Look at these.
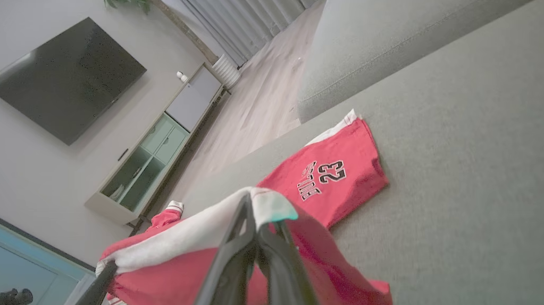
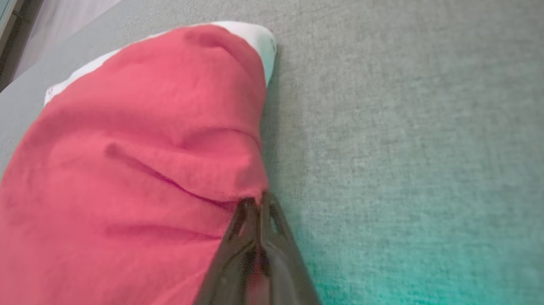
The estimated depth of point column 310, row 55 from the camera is thirteen centimetres.
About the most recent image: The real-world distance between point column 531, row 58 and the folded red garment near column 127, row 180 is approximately fifteen centimetres.
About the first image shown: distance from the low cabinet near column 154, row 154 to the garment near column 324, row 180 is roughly two hundred thirty-three centimetres
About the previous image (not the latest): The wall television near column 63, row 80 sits two hundred twenty-five centimetres from the camera.
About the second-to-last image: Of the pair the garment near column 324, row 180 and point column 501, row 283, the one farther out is the garment near column 324, row 180.
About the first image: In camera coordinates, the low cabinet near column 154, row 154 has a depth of two hundred thirty-four centimetres.
